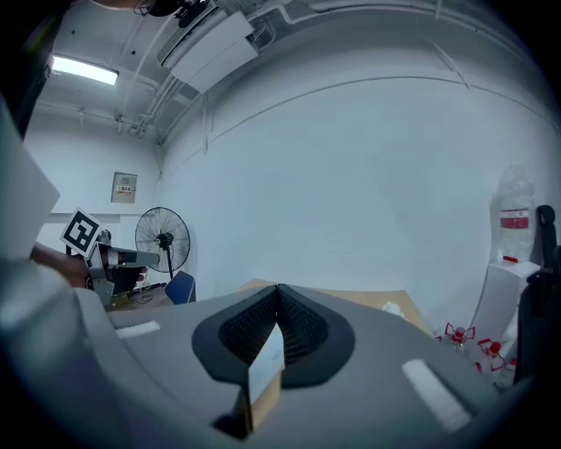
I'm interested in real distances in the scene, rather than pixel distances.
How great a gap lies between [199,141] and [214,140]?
1.328ft

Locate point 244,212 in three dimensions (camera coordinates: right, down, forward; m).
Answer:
(-0.273, -0.074, 1.031)

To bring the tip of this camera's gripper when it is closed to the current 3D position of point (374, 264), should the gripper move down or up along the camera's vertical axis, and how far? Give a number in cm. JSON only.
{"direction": "down", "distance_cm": 16.4}

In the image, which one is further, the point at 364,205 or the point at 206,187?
the point at 206,187

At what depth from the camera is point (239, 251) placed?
41.63 inches

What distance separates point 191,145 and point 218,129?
0.685m

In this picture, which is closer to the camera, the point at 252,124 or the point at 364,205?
the point at 364,205

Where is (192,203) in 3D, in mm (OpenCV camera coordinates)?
(-1096, -239, 1489)

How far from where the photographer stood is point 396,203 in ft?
1.704

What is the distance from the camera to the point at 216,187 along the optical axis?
124.5 centimetres

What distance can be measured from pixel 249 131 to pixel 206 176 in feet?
2.317

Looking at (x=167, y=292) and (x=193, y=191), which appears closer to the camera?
(x=167, y=292)

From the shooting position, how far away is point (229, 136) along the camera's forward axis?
118.5 cm

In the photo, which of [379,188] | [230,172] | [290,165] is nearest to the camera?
[379,188]

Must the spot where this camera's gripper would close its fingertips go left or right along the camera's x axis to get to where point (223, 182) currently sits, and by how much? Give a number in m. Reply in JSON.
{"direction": "left", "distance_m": 0.521}

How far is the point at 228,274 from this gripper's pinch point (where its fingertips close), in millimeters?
1210

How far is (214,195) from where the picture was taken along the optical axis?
1254mm

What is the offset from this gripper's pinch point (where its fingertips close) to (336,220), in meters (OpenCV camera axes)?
(0.314, -0.061, 0.577)

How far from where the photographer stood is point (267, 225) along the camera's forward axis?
91.4 centimetres

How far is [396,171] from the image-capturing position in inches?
20.04

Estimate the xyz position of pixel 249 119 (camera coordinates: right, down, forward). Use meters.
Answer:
(-0.281, -0.959, 1.046)

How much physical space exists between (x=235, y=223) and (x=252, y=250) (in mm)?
281

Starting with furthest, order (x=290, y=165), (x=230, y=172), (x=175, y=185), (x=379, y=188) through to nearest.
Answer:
(x=175, y=185), (x=230, y=172), (x=290, y=165), (x=379, y=188)

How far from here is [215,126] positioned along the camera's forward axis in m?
1.333

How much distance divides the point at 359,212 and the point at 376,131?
46.9cm

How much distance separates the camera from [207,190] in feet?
4.352

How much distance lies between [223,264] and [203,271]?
1.340 ft
